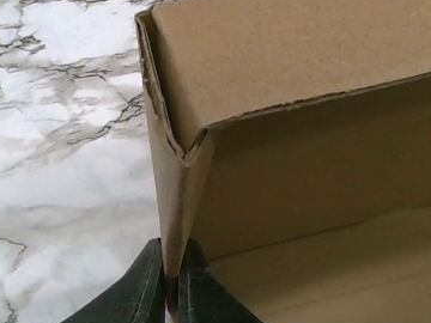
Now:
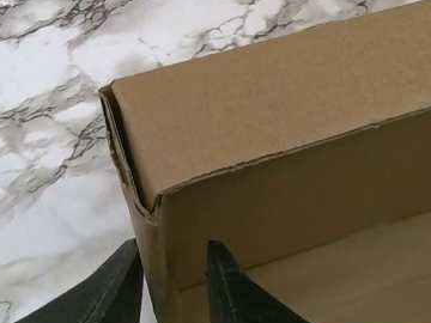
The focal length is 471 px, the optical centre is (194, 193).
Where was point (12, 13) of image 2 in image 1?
out of view
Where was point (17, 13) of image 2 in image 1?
out of view
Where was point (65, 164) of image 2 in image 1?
[109, 125]
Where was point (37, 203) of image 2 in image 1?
[74, 156]
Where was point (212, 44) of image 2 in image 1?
hidden
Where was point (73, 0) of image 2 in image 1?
out of view
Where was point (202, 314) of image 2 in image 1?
hidden
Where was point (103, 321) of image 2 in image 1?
on the gripper
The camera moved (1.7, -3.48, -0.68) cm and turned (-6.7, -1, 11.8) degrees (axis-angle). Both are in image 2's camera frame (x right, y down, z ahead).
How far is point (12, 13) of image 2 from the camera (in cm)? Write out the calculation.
Same point in image 1: out of view, so can't triangulate
Estimated depth ≈ 24.6 cm
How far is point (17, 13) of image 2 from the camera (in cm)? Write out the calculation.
Same point in image 1: out of view, so can't triangulate
Estimated depth ≈ 24.6 cm
